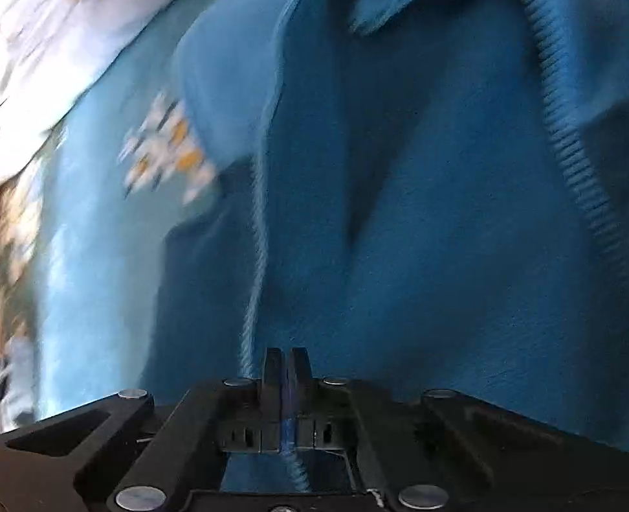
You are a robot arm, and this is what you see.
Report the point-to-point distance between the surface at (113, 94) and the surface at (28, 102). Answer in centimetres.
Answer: 19.0cm
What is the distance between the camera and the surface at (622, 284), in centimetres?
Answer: 13.2cm
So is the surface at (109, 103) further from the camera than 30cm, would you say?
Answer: yes
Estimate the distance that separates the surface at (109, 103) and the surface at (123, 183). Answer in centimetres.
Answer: 12.9cm
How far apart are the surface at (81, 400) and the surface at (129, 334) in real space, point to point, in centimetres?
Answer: 11.6cm
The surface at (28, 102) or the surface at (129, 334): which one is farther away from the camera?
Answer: the surface at (28, 102)
